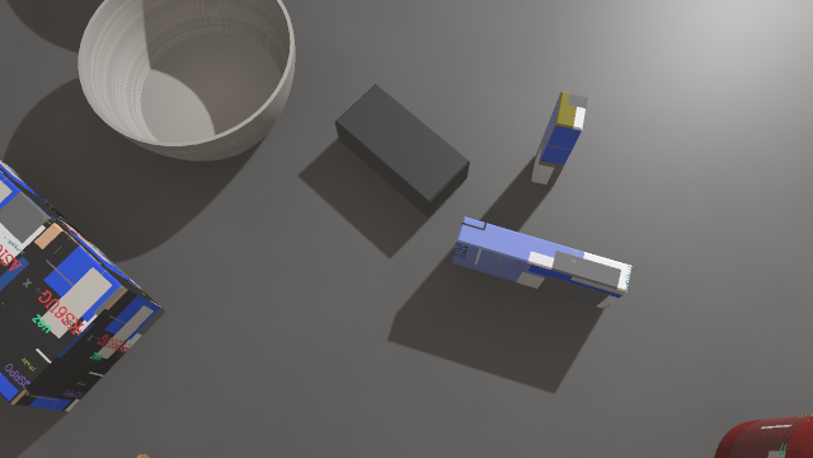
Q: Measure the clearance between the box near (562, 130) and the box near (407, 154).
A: About 1.3 in
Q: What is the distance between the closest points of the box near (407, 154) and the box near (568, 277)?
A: About 0.7 in
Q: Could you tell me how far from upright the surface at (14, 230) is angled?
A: About 90 degrees
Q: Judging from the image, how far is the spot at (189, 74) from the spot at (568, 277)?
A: About 8.9 in
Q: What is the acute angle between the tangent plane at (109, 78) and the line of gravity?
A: About 16 degrees
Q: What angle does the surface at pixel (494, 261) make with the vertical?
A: About 0 degrees
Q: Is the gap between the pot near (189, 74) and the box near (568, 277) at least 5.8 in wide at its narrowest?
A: No
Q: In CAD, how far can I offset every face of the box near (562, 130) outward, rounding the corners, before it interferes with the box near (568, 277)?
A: About 1.6 in
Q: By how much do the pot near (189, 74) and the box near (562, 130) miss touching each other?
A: About 4.8 in
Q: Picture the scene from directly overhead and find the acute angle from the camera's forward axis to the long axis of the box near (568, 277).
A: About 70 degrees
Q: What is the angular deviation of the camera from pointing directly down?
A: About 19 degrees
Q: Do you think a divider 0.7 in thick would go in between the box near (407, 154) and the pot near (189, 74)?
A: Yes
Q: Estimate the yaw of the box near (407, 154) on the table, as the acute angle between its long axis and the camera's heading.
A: About 45 degrees
